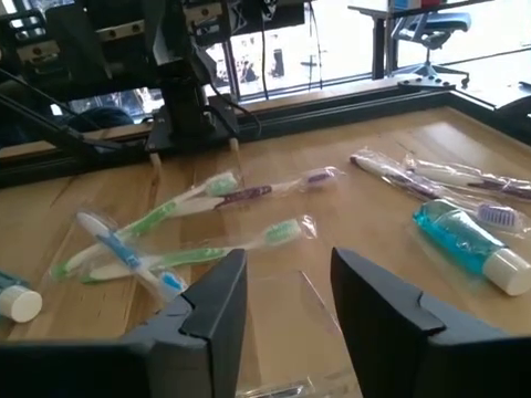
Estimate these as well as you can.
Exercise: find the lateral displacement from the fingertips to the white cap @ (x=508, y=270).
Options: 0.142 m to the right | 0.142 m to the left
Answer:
0.142 m to the right
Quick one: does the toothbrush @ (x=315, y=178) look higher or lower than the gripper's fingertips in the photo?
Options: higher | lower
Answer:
higher
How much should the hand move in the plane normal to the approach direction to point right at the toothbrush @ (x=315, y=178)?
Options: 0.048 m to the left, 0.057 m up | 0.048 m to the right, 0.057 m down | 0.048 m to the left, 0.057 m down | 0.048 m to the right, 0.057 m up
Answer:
0.048 m to the right, 0.057 m down
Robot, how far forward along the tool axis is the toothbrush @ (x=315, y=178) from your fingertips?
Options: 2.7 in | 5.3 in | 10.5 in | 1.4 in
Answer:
10.5 in
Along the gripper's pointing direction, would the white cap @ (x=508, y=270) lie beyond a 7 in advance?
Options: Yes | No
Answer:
No
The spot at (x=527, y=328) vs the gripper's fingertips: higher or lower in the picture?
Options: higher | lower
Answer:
lower
